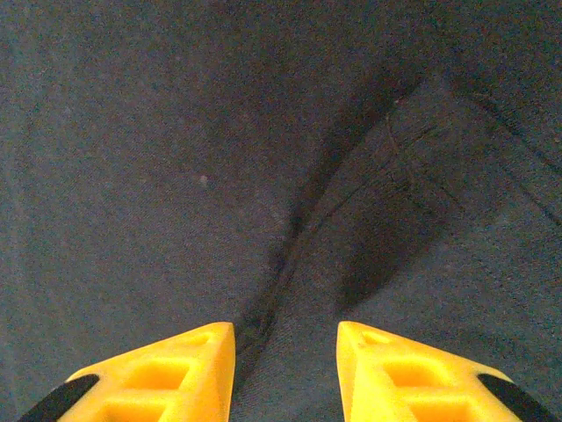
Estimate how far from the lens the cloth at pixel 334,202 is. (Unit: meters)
About 0.11 m from the camera.
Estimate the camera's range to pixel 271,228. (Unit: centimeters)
I'd estimate 13 cm.
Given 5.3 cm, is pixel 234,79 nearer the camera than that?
No.
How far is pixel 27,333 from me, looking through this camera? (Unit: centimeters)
Roughly 21 cm from the viewpoint.
